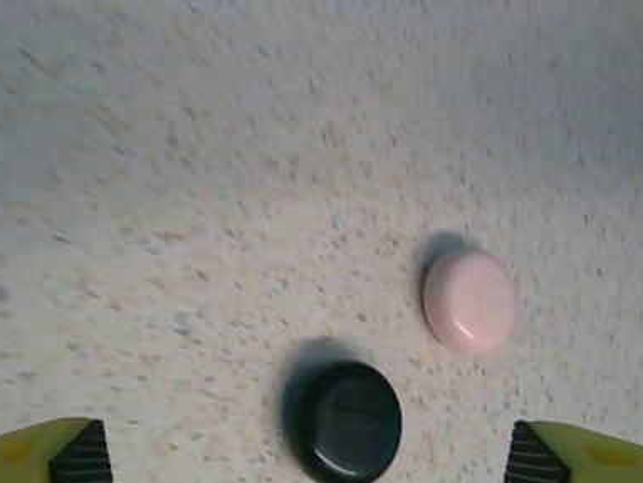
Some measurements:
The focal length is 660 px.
### How far is the spot at pixel (296, 195) away from the spot at pixel (98, 296)?
(A) 5 in
(B) 8 in
(C) 11 in
(D) 4 in
(D) 4 in

### camera to the spot at pixel (390, 376) distance pls
(A) 21 in
(B) 11 in
(C) 6 in
(B) 11 in

### Who's farther from the camera here, the spot at pixel (287, 42) or the spot at pixel (98, 296)?
(A) the spot at pixel (98, 296)
(B) the spot at pixel (287, 42)
(B) the spot at pixel (287, 42)

### Please compute the straight-line distance between the spot at pixel (96, 153) and the spot at pixel (390, 376).
(A) 6 in
(B) 11 in
(A) 6 in

### If you measured from the camera, would the spot at pixel (26, 359) or the spot at pixel (296, 195) be closer?
(A) the spot at pixel (26, 359)
(B) the spot at pixel (296, 195)
(A) the spot at pixel (26, 359)

### Where along the depth axis is the spot at pixel (197, 342), counting from the camera?
(A) 5 in
(B) 3 in
(C) 10 in
(C) 10 in

